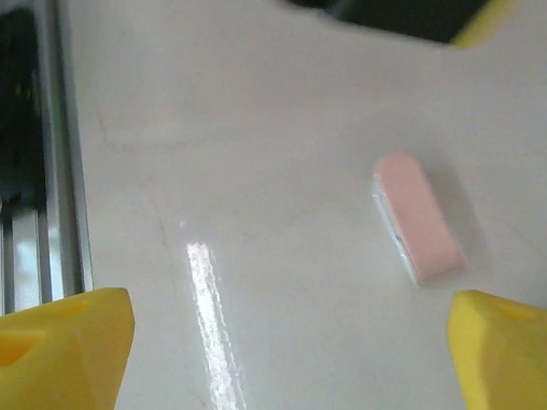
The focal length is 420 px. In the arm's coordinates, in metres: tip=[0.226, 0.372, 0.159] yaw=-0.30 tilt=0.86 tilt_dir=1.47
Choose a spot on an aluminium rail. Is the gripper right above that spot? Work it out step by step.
Aluminium rail: at (51, 115)
Going straight down, the gripper lands at: (350, 317)
Offset right in the image ≈ -0.226 m
Offset up in the image ≈ 0.148 m
Image right, in the arm's axes = (cos(yaw), sin(yaw)) = (cos(-0.30), sin(-0.30)) = (0.955, -0.296)
Image up, in the arm's axes = (-sin(yaw), cos(yaw)) = (0.296, 0.955)
Move = offset right × image right + offset up × image up = -0.226 × (0.955, -0.296) + 0.148 × (0.296, 0.955) = (-0.172, 0.208) m
Goal = tip + move = (0.226, 0.372) + (-0.172, 0.208) = (0.054, 0.580) m
Distance to move = √((-0.172)² + 0.208²) = 0.270 m
Lined up (within 0.02 m)? 0.270 ≥ 0.02, so no
